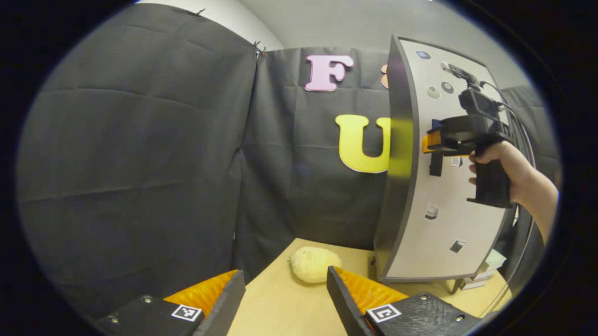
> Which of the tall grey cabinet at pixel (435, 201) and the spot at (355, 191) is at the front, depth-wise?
the tall grey cabinet at pixel (435, 201)
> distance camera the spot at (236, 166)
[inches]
37.7 in
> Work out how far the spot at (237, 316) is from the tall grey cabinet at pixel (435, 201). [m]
0.657 m
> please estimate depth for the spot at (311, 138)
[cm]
95.0 cm
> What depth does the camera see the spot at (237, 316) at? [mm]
340 mm
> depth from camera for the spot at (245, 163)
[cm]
99.7 cm
